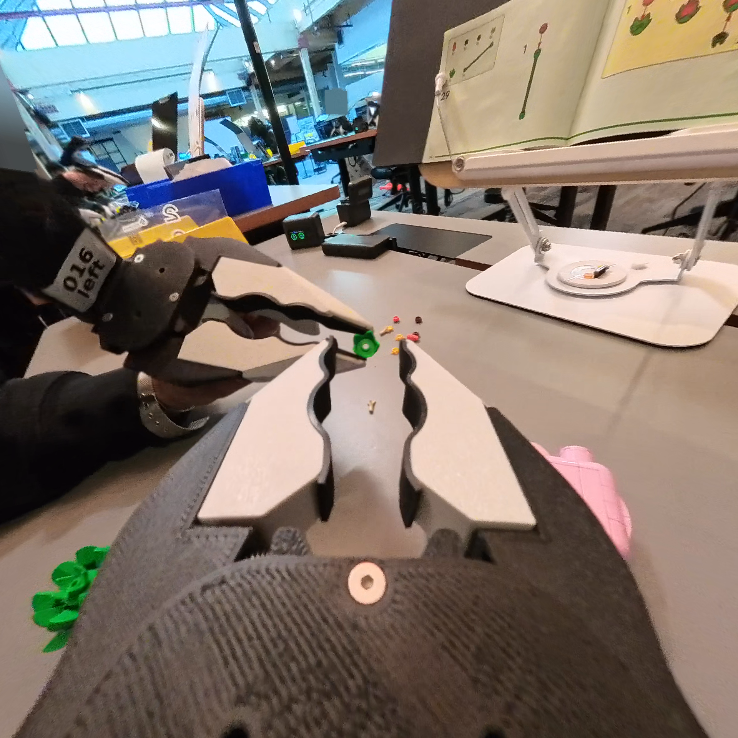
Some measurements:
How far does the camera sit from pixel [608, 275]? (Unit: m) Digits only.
0.325
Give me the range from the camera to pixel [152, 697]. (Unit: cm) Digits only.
3.9
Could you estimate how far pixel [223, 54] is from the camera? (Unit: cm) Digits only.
485.2
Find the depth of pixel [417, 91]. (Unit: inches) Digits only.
12.3
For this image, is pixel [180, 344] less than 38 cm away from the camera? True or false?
true
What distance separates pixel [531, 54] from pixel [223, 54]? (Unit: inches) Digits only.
276.1
